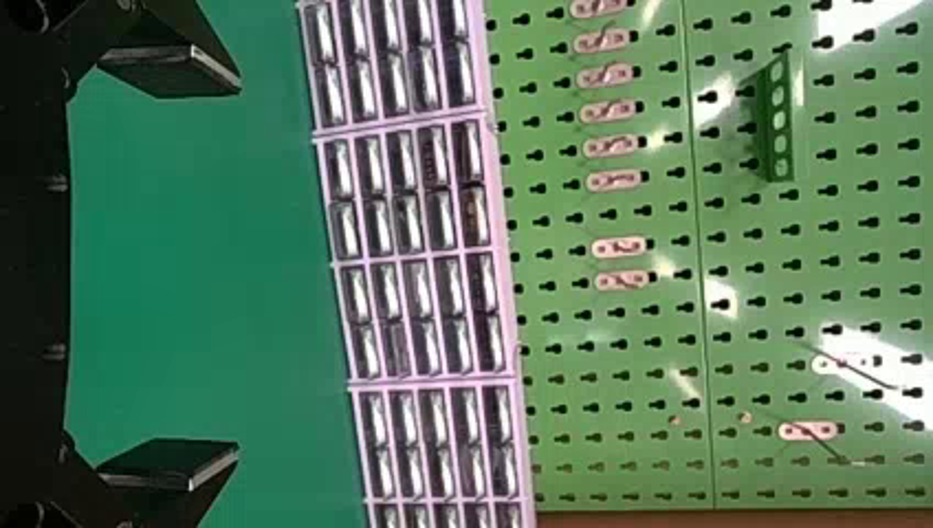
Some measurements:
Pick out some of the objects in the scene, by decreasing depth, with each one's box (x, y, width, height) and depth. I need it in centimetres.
1. green perforated pegboard: [489, 0, 444, 510], 69.0 cm
2. pink plastic grid tray: [312, 0, 223, 528], 61.1 cm

